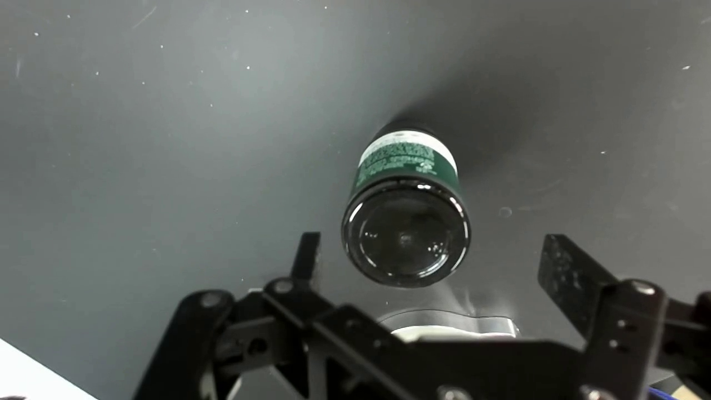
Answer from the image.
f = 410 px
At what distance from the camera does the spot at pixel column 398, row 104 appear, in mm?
Looks like 290 mm.

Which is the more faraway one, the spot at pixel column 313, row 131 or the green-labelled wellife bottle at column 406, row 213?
The spot at pixel column 313, row 131 is the more distant one.

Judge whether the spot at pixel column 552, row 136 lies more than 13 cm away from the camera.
Yes.

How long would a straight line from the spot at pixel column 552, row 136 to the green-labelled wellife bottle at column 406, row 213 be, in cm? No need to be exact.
Best guess: 16 cm.

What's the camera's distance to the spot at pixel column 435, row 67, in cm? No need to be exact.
Roughly 28 cm.

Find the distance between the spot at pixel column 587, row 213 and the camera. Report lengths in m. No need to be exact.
Roughly 0.31 m from the viewpoint.

